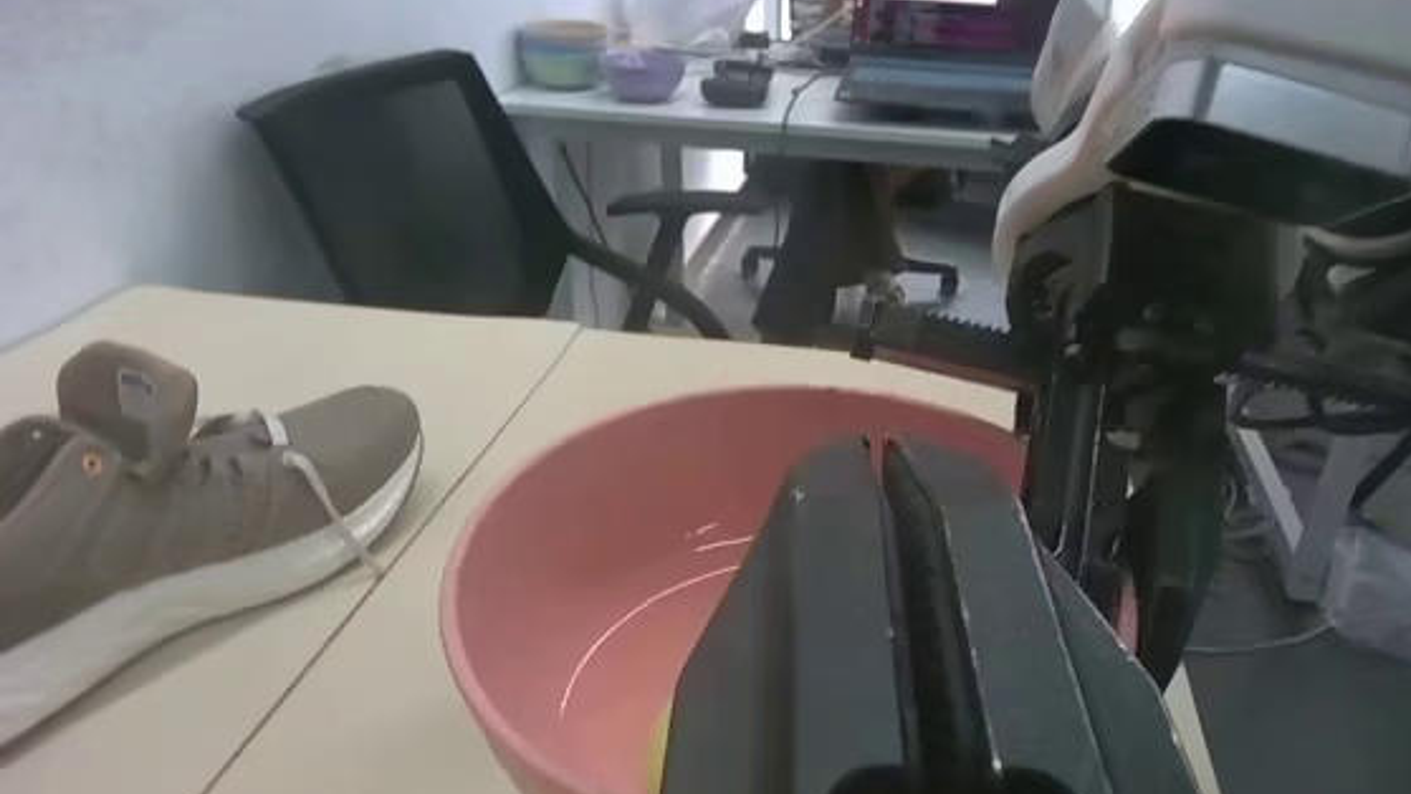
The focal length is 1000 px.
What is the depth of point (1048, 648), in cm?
6.5
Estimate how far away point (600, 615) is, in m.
0.259
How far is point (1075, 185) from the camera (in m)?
0.199
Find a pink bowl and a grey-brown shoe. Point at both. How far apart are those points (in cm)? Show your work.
Pink bowl: at (567, 633), depth: about 25.0 cm
Grey-brown shoe: at (180, 517), depth: about 41.5 cm
Offset in the image plane: about 20.4 cm
Depth offset = 41.5 - 25.0 = 16.5 cm
Total distance = sqrt(offset in the image plane^2 + depth offset^2) = sqrt(20.4^2 + 16.5^2) = 26.2 cm
